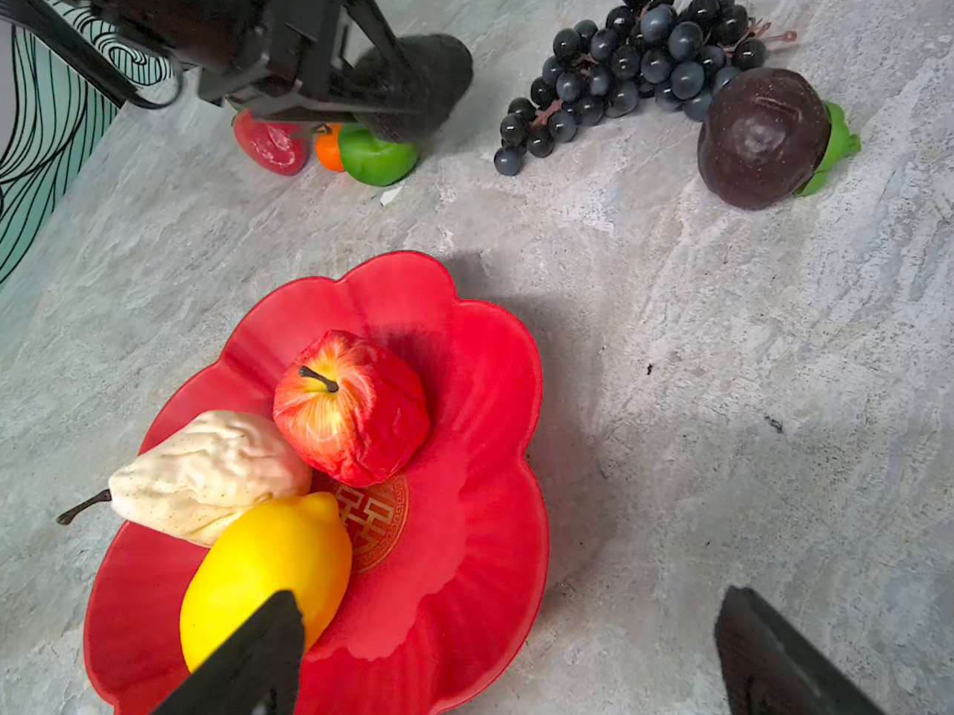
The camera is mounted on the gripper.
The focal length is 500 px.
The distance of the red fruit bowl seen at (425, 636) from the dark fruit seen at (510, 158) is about 10.5 inches.
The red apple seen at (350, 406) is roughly 2.8 inches across.
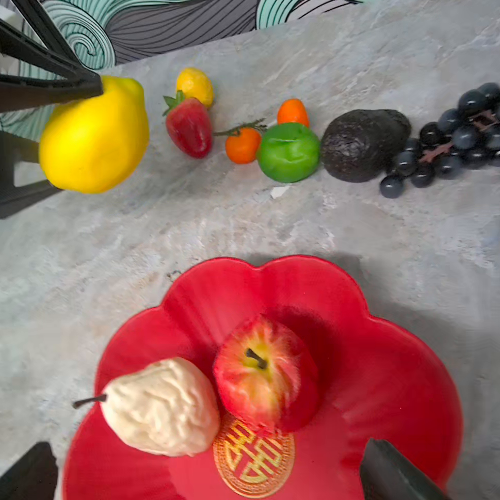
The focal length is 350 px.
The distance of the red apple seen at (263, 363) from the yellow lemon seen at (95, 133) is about 7.0 inches.
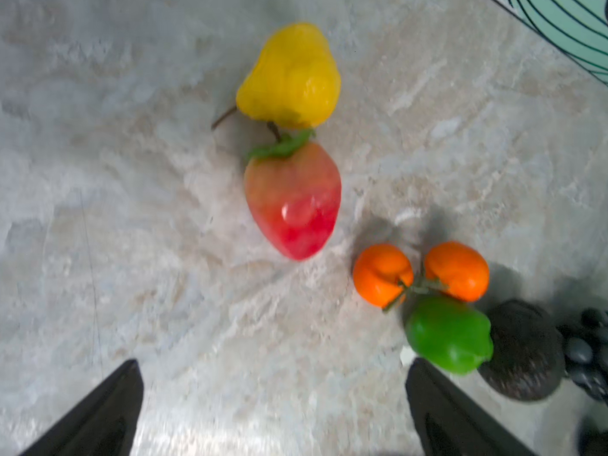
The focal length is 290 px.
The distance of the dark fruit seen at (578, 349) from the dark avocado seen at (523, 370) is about 3.5 inches.
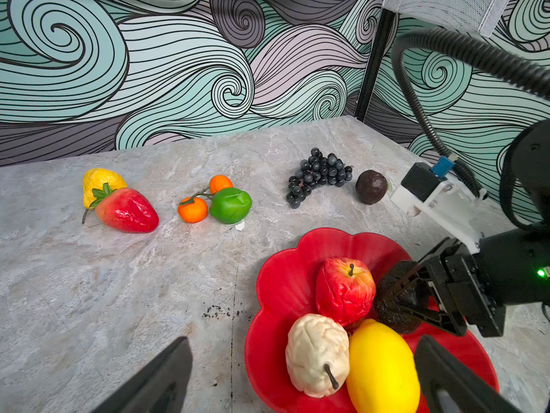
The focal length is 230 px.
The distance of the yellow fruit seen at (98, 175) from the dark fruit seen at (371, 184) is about 17.6 inches.
